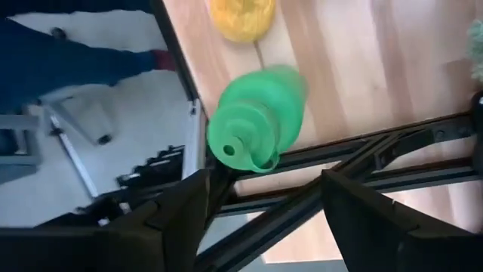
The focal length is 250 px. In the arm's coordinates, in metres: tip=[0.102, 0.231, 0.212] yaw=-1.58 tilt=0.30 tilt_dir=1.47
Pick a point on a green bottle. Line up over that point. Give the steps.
Green bottle: at (256, 117)
Spot straight below the gripper: (291, 123)
Offset right in the picture ≈ -0.017 m
Offset up in the picture ≈ 0.016 m
Picture right, in the arm's axes = (cos(yaw), sin(yaw)) = (cos(-1.58), sin(-1.58)) = (-0.009, -1.000)
Picture up, in the arm's axes = (-sin(yaw), cos(yaw)) = (1.000, -0.009)
Move = offset right × picture right + offset up × picture up = -0.017 × (-0.009, -1.000) + 0.016 × (1.000, -0.009) = (0.016, 0.017) m
New position = tip + move = (0.102, 0.231) + (0.016, 0.017) = (0.118, 0.248) m
Distance to move = √(0.016² + 0.017²) = 0.023 m
Lined up already (within 0.02 m)? 0.023 ≥ 0.02, so no
